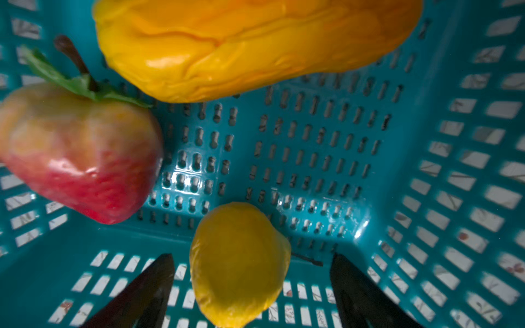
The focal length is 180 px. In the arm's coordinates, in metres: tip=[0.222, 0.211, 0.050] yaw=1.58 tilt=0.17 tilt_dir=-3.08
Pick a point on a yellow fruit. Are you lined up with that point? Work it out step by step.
Yellow fruit: at (239, 253)
Spot straight below the gripper: (251, 264)
Gap right in the picture ≈ -0.005 m
Gap up in the picture ≈ 0.011 m
Picture right, in the arm's axes = (cos(yaw), sin(yaw)) = (cos(1.58), sin(1.58)) = (-0.009, 1.000)
Picture up, in the arm's axes = (-sin(yaw), cos(yaw)) = (-1.000, -0.009)
Move = gap right × picture right + gap up × picture up = -0.005 × (-0.009, 1.000) + 0.011 × (-1.000, -0.009) = (-0.011, -0.005) m
Target = tip + move = (0.222, 0.211) + (-0.011, -0.005) = (0.211, 0.206) m
Distance to move = √((-0.011)² + (-0.005)²) = 0.012 m
Lined up (within 0.02 m)? 0.012 < 0.02, so yes
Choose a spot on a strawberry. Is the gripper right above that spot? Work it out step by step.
Strawberry: at (81, 139)
Spot straight below the gripper: (251, 264)
Gap right in the picture ≈ -0.060 m
Gap up in the picture ≈ 0.064 m
Picture right, in the arm's axes = (cos(yaw), sin(yaw)) = (cos(1.58), sin(1.58)) = (-0.009, 1.000)
Picture up, in the arm's axes = (-sin(yaw), cos(yaw)) = (-1.000, -0.009)
Move = gap right × picture right + gap up × picture up = -0.060 × (-0.009, 1.000) + 0.064 × (-1.000, -0.009) = (-0.063, -0.061) m
Target = tip + move = (0.222, 0.211) + (-0.063, -0.061) = (0.159, 0.150) m
Distance to move = √((-0.063)² + (-0.061)²) = 0.088 m
Lined up (within 0.02 m)? 0.088 ≥ 0.02, so no
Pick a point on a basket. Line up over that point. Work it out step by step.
Basket: at (376, 157)
Spot straight below the gripper: (251, 264)
Gap right in the picture ≈ 0.080 m
Gap up in the picture ≈ 0.042 m
Picture right, in the arm's axes = (cos(yaw), sin(yaw)) = (cos(1.58), sin(1.58)) = (-0.009, 1.000)
Picture up, in the arm's axes = (-sin(yaw), cos(yaw)) = (-1.000, -0.009)
Move = gap right × picture right + gap up × picture up = 0.080 × (-0.009, 1.000) + 0.042 × (-1.000, -0.009) = (-0.043, 0.080) m
Target = tip + move = (0.222, 0.211) + (-0.043, 0.080) = (0.179, 0.291) m
Distance to move = √((-0.043)² + 0.080²) = 0.091 m
Lined up before the move (within 0.02 m)? 0.091 ≥ 0.02, so no
